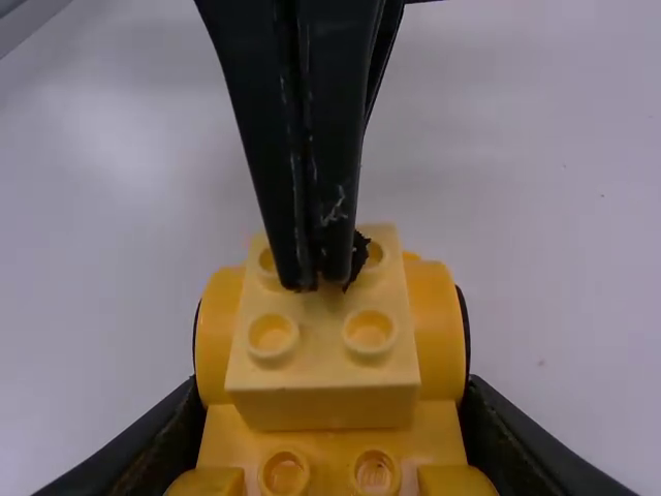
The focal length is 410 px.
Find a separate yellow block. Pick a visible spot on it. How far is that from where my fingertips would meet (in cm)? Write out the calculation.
Where the fingertips would meet: at (334, 401), depth ≈ 9.5 cm
Separate yellow block: at (324, 359), depth ≈ 6.9 cm
Ahead = object depth - fingertip depth = 6.9 - 9.5 = -2.6 cm
Right of the fingertips ≈ -0.2 cm
Down from the fingertips ≈ -1.7 cm
Straight-line distance = sqrt(ahead^2 + right^2 + down^2) = sqrt((-2.6)^2 + (-0.2)^2 + (-1.7)^2) = 3.1 cm
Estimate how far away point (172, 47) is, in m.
0.254
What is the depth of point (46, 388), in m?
0.112
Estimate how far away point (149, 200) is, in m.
0.160
